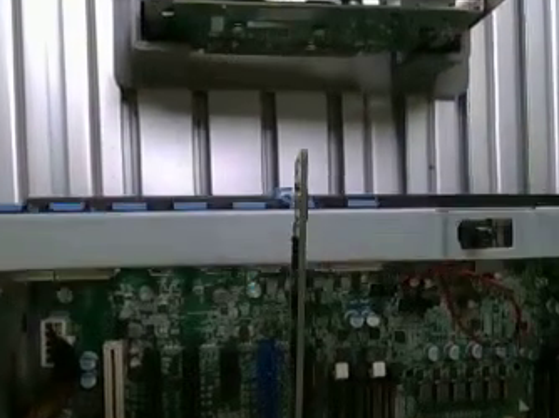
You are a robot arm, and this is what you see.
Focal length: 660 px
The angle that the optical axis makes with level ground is 77°.
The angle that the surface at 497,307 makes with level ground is 2°.
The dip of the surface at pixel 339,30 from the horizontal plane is 86°.
